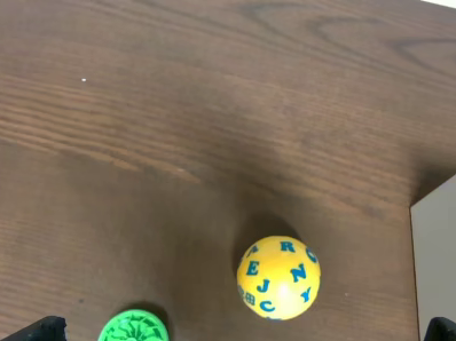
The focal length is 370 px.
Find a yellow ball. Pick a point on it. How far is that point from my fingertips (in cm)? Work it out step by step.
Where the fingertips would meet: pixel (235, 338), depth ≈ 9.5 cm
Yellow ball: pixel (278, 272), depth ≈ 26.9 cm
Ahead = object depth − fingertip depth = 26.9 − 9.5 = 17.4 cm
Right of the fingertips ≈ 2.9 cm
Down from the fingertips ≈ 1.4 cm
Distance = √(ahead² + right² + down²) = √(17.4² + 2.9² + 1.4²) = 17.7 cm
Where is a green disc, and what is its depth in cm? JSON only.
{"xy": [134, 335], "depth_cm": 27.8}
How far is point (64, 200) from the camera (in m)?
0.336
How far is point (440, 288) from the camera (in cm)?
30.5
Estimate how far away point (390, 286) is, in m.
0.343
